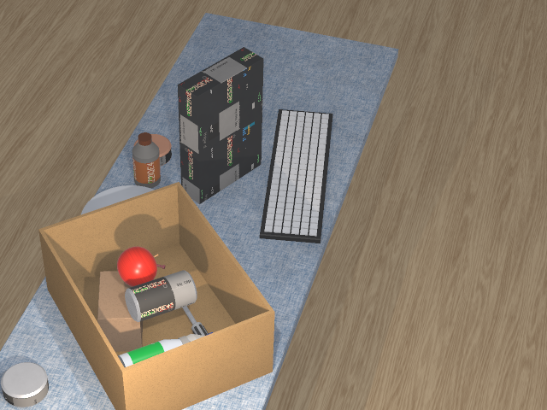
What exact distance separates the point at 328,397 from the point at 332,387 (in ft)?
0.114

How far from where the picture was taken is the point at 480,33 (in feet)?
14.124

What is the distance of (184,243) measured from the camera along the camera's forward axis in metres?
2.516

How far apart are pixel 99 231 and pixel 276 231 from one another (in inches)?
15.21

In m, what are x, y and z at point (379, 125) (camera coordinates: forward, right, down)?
(3.908, 0.345, -0.259)

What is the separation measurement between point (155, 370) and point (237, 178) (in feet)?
2.263

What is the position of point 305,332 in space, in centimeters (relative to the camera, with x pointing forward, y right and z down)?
(324.5, 8.6, 34.4)

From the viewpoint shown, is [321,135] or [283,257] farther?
[321,135]

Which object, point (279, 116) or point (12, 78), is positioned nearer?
point (279, 116)

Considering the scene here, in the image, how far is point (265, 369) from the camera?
2.282 m

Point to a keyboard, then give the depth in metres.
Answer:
(297, 177), 2.694 metres

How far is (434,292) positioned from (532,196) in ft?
1.749

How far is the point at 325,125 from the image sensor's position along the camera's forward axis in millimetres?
2826

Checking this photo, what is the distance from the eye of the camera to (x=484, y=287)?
3.385m

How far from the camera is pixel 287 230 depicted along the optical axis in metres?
2.563

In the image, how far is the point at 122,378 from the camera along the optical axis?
82.21 inches

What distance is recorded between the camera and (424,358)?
3189mm

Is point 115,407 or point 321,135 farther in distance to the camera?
point 321,135
